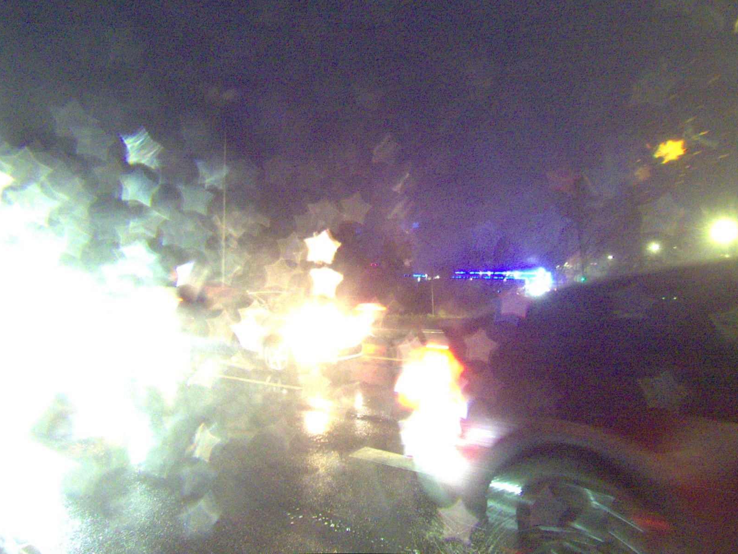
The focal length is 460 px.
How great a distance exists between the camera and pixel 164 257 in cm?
5375

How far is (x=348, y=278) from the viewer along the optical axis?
3797 centimetres

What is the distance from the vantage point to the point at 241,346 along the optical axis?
8.20 metres

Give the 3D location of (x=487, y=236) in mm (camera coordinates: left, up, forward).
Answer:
(-15719, 5282, 62054)

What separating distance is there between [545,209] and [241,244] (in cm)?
2988

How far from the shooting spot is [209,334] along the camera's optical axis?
8.71 metres

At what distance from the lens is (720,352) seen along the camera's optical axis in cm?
314

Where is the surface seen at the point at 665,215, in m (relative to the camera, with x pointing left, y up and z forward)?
(-21.67, 4.38, 34.50)

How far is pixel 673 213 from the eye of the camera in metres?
34.4

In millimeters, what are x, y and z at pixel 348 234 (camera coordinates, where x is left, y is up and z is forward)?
(1959, 3838, 42909)

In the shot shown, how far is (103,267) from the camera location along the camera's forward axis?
182 feet

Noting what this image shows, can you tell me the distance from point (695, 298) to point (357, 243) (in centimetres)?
4264

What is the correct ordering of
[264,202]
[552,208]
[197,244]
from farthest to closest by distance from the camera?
[197,244]
[264,202]
[552,208]

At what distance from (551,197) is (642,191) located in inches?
632

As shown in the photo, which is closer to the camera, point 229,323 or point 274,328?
point 274,328

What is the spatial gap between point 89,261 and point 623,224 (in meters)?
56.3

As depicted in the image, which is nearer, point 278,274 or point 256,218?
point 278,274

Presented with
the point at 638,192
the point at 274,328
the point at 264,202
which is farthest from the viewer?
the point at 264,202

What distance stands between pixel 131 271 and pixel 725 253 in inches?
2273

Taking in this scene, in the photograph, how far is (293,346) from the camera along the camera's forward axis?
749 centimetres

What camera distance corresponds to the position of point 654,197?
4237cm

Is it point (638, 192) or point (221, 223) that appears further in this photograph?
point (638, 192)

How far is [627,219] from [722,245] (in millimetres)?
32525
